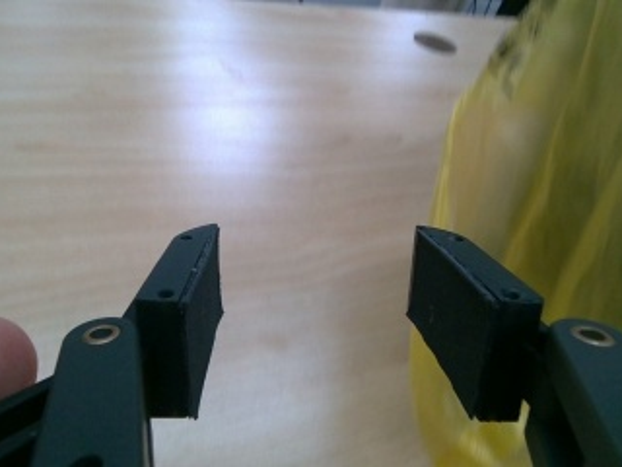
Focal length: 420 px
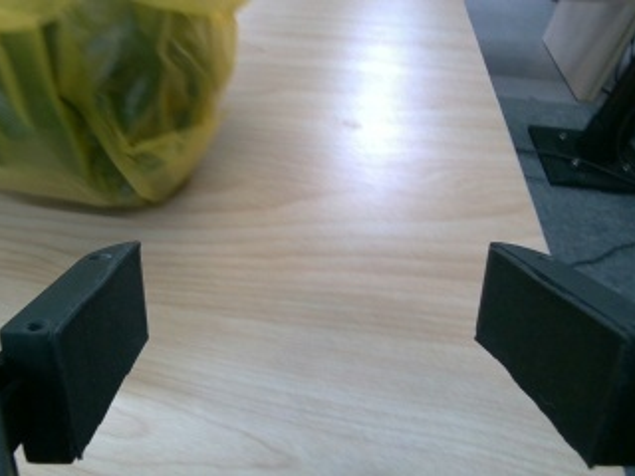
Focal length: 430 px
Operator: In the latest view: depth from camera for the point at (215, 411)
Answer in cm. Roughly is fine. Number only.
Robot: 14
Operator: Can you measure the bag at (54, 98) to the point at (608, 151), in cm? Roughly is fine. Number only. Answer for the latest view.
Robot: 147
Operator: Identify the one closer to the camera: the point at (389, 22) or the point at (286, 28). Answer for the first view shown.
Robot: point at (286, 28)
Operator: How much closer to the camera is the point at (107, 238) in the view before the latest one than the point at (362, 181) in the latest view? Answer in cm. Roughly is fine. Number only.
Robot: 3
